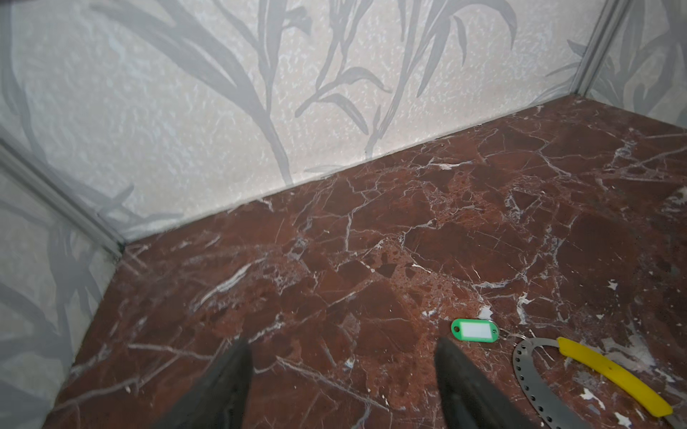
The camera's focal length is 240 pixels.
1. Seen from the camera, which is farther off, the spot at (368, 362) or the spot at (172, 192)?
The spot at (172, 192)
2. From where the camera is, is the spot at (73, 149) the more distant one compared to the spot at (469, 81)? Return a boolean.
False
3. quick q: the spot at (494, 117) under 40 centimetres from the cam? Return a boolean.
False
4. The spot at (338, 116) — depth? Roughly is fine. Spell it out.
Fifty-two centimetres
